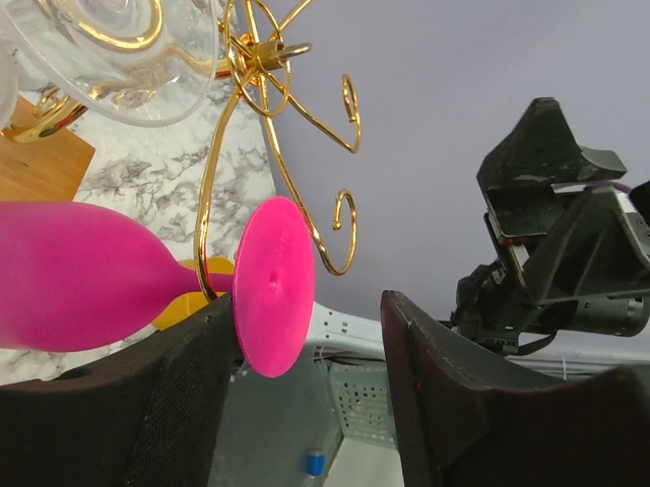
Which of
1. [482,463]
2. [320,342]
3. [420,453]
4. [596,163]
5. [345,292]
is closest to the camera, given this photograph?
[482,463]

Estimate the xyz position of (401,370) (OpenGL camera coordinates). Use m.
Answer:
(0.020, -0.034, -0.109)

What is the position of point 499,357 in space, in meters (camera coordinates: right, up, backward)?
(0.036, -0.023, -0.085)

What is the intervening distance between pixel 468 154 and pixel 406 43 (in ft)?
0.709

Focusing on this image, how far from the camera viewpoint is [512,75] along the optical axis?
62.2 centimetres

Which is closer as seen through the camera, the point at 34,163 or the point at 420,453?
the point at 420,453

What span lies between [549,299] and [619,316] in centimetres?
14.4

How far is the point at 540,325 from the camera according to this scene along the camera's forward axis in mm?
356

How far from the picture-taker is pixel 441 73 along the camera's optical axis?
66.2cm

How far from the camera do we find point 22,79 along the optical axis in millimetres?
387

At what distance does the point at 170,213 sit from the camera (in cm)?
55.3

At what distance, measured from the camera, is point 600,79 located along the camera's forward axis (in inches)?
22.79

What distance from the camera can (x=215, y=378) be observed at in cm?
11.5

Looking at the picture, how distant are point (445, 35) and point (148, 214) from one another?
0.535m

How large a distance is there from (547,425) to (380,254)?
2.605 feet

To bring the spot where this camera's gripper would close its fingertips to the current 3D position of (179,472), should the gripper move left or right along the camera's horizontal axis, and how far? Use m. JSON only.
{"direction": "left", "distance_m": 0.026}

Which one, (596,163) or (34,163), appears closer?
(596,163)

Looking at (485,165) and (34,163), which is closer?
(485,165)

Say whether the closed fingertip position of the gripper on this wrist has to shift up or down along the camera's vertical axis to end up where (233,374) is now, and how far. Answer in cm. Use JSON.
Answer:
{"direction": "down", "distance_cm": 19.1}

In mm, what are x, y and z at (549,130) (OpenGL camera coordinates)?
(128, 69, -228)

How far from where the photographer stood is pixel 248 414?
69.3 cm

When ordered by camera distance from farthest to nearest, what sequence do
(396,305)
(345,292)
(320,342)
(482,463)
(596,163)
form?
(345,292), (320,342), (596,163), (396,305), (482,463)

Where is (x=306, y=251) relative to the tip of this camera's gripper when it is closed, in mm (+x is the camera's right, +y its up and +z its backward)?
(-3, 17, -40)

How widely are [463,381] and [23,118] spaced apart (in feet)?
1.499

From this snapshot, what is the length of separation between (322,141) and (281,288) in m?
0.665

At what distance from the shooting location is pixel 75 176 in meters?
0.412

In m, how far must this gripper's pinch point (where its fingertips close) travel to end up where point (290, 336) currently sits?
0.033
